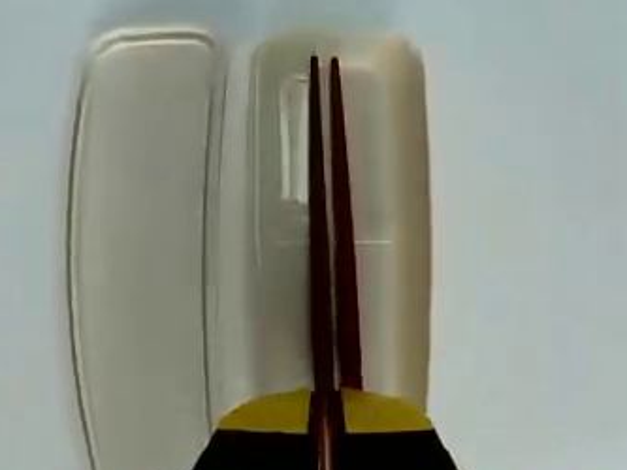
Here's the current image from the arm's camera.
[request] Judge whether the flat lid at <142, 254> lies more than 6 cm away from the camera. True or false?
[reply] True
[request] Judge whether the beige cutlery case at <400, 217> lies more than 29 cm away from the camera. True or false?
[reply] False
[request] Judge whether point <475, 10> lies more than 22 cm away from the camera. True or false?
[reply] False
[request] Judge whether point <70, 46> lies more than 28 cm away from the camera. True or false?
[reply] False
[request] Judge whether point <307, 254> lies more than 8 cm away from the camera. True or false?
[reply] True
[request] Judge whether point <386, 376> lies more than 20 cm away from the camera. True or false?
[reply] False
